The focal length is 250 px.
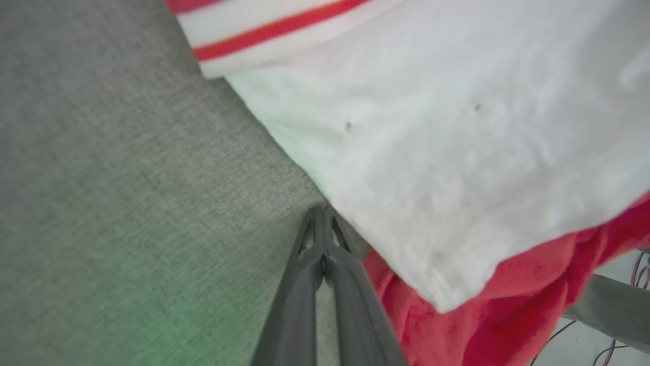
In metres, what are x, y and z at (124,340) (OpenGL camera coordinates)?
(-0.072, -0.059, -0.086)

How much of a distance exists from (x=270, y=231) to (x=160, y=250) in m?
0.038

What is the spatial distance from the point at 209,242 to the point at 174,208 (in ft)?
0.055

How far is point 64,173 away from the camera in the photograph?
76mm

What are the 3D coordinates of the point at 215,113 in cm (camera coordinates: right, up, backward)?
(-3.7, 2.1, -8.5)

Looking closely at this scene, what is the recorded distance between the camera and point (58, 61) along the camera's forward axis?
0.073 meters

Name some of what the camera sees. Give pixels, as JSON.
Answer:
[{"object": "white sleeve", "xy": [431, 127]}]

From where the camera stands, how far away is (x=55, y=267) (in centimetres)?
7.8

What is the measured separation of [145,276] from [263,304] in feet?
0.141

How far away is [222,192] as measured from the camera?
0.089 metres

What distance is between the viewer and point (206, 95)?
84mm

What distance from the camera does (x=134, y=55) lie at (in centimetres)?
7.7

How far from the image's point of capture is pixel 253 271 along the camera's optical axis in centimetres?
9.5

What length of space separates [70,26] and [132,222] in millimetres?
65

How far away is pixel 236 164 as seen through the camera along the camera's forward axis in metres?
0.089
